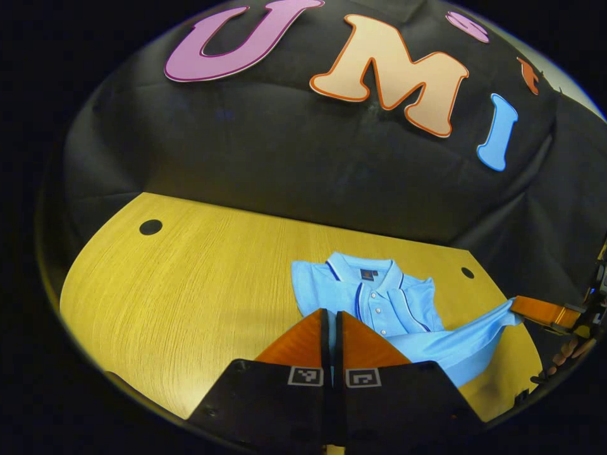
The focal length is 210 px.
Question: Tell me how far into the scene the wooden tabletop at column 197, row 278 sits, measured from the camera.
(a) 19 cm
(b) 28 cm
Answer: (b)

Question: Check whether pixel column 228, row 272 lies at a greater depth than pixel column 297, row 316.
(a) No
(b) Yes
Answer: (b)

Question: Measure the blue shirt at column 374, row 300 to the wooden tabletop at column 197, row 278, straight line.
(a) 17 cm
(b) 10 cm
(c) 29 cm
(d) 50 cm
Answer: (c)

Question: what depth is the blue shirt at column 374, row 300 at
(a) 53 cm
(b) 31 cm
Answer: (b)

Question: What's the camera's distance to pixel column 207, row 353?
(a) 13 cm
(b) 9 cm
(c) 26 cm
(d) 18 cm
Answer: (d)

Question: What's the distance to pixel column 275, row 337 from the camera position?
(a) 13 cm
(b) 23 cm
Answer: (b)

